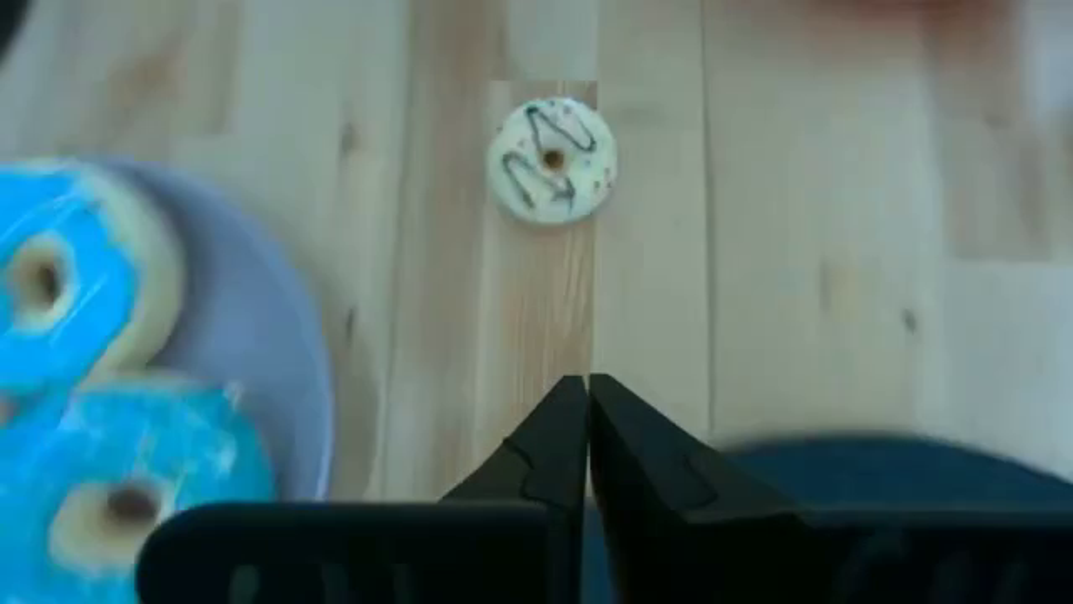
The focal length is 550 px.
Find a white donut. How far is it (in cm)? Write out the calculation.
Location: (554, 151)
Opposite edges: (487, 161), (616, 161)
Size in the image = 616 - 487 = 129 px
True size ≈ 4.8 cm
Depth = focal length · true size / size in the image = 550 · 4.8 / 129 = 20.5 cm
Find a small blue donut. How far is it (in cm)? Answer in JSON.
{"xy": [121, 435], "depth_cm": 16.3}
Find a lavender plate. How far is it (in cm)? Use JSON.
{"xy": [247, 338], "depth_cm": 20.3}
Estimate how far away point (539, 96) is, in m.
0.223
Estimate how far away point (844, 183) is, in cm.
21.5
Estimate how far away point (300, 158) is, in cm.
22.1
